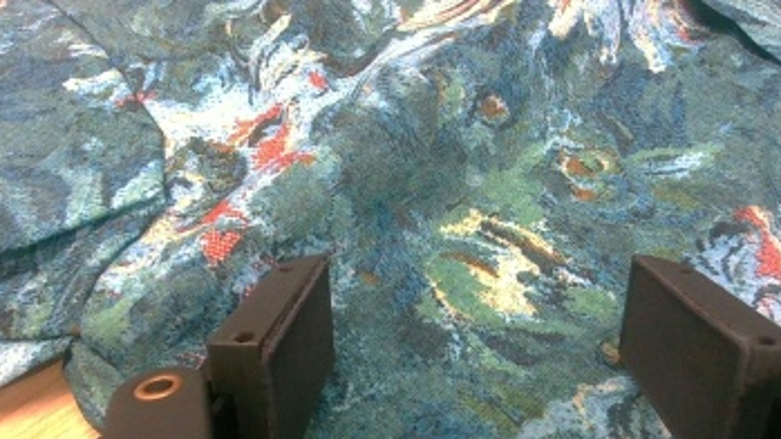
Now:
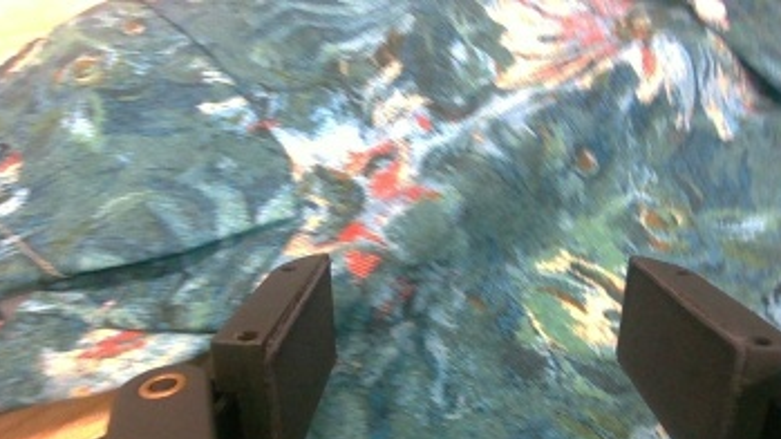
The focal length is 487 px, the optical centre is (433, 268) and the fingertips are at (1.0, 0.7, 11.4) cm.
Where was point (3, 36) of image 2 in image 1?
out of view
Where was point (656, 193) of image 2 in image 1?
[579, 137]
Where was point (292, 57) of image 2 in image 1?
[176, 22]
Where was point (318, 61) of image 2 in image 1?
[204, 24]
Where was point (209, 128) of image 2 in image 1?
[73, 107]
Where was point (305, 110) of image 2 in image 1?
[187, 79]
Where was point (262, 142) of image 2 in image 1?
[132, 116]
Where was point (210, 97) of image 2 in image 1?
[77, 72]
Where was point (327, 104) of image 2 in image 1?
[214, 70]
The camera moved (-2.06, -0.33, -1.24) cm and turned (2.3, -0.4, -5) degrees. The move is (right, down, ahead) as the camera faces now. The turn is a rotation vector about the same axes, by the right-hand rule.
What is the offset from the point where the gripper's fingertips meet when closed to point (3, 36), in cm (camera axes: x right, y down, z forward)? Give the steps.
In image 1: out of view, so can't triangulate
Depth by eye ≈ 18.2 cm
Right of the camera = (x − centre x) × depth ÷ focal length = (3 − 433) × 18.2 ÷ 487 = -16.1 cm
Down from the camera = (y − centre y) × depth ÷ focal length = (36 − 268) × 18.2 ÷ 487 = -8.7 cm
Offset = (right, down, depth) − fingertips = (-16.1, -8.7, 18.2) − (1.0, 0.7, 11.4) = (-17.1, -9.4, 6.8) cm
Would closing now pinch that exact spot? no
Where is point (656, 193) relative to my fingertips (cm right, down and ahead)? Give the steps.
In image 1: (579, 137)
Lens distortion: small
With the camera's turn undone = (579, 137) rotated by (-2.3, 0.4, 5) degrees = (591, 171)
Disparity in x = 591 − 656 = -65 px
Pixels from centre = 591 − 433 = 158 px
Depth = (focal length × move right − pixels from centre × move ahead) ÷ disparity = (487 × (-2.06) − 158 × (-1.24)) ÷ (-65) = (-1003.22 − (-195.92)) ÷ (-65) = -807.3 ÷ (-65) = 12.4 cm
Right of the camera = (x − centre x) × depth ÷ focal length = (656 − 433) × 12.4 ÷ 487 = 5.7 cm
Down from the camera = (y − centre y) × depth ÷ focal length = (193 − 268) × 12.4 ÷ 487 = -1.9 cm
Offset = (right, down, depth) − fingertips = (5.7, -1.9, 12.4) − (1.0, 0.7, 11.4) = (4.7, -2.6, 1.0) cm
Would closing now pinch that exact spot? no
